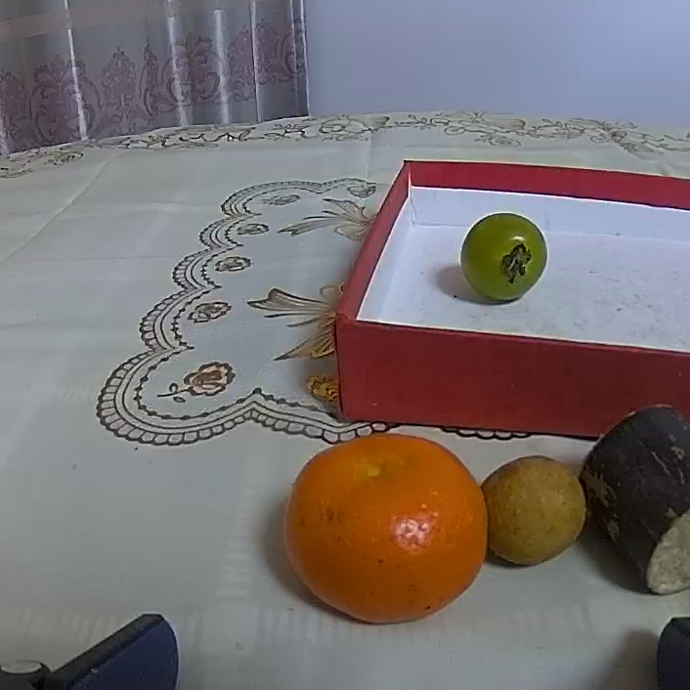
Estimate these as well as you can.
If a sheet were pulled sideways across the picture so it covered the green round fruit at (506, 250) before the large orange at (387, 519), which side would it come from, left or right?
Answer: Right
Sorting objects by depth in ascending order, with depth measured from the camera, which comes first, the large orange at (387, 519) or the green round fruit at (506, 250)?
Answer: The large orange
To keep a tool well away from the green round fruit at (506, 250), on which side of the large orange at (387, 519) should it wait, left or right in the image?
Answer: Left
